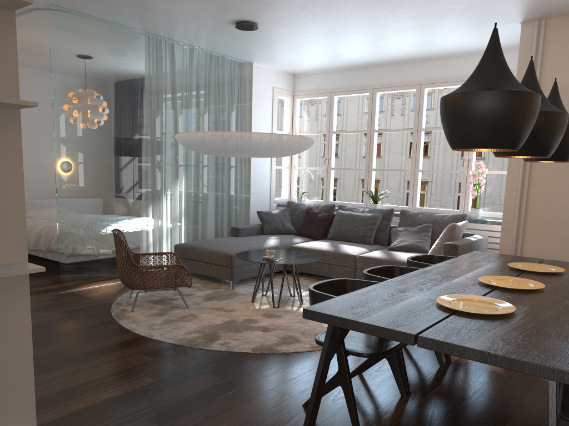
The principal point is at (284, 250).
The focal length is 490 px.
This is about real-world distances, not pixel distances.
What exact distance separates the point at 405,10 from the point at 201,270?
338 cm

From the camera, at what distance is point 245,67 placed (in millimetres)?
6728

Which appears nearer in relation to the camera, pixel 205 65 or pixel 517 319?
pixel 517 319

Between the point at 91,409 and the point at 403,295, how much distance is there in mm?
1758

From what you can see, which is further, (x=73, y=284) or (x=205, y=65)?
(x=205, y=65)

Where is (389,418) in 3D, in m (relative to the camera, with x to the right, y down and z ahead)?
(0.56, 0.90, 2.63)

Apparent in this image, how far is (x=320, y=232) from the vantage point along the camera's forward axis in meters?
6.49

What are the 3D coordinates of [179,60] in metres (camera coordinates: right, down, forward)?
(-1.25, -2.26, 5.85)

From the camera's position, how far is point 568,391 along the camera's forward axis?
6.78 feet

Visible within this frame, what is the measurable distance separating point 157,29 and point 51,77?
51.2 inches

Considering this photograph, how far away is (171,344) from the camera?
3.64m

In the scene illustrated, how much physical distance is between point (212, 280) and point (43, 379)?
292 centimetres

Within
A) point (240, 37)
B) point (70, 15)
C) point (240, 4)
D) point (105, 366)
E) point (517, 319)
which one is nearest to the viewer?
point (517, 319)

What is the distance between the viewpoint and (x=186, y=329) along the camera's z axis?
3.98 meters

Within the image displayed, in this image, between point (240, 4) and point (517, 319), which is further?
point (240, 4)

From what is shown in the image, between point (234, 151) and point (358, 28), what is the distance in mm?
1864

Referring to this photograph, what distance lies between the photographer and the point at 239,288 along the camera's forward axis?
5.41 metres

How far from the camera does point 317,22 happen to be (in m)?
4.93

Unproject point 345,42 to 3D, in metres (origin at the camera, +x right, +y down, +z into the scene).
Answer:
(0.70, -2.38, 5.64)

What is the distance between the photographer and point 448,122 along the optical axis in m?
2.13

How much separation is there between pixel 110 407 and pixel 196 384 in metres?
0.52

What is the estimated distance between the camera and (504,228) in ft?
16.5

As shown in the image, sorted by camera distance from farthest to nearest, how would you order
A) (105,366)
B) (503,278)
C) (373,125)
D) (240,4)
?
(373,125)
(240,4)
(105,366)
(503,278)
